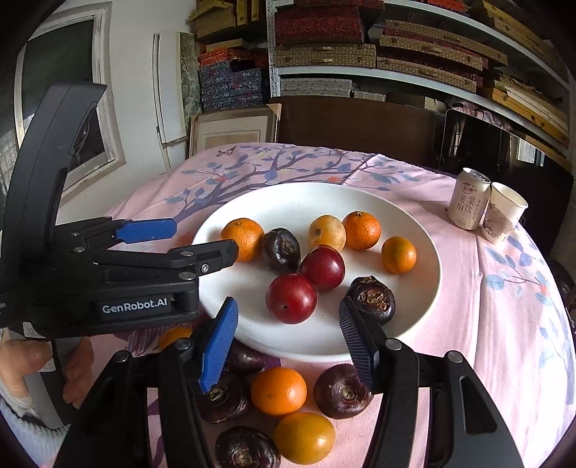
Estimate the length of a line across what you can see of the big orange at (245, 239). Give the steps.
Actual size: about 4.2 cm
Edges: (232, 221), (257, 254)
Size in the image = sqrt((257 - 232)^2 + (254 - 221)^2) = 41 px
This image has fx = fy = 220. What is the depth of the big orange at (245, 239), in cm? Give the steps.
Depth = focal length * actual size / size in the image = 220 * 4.2 / 41 = 22.5 cm
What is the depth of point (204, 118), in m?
1.213
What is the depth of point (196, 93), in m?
1.209
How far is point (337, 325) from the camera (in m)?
0.171
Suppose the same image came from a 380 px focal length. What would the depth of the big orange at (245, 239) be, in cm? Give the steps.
Depth = focal length * actual size / size in the image = 380 * 4.2 / 41 = 38.9 cm
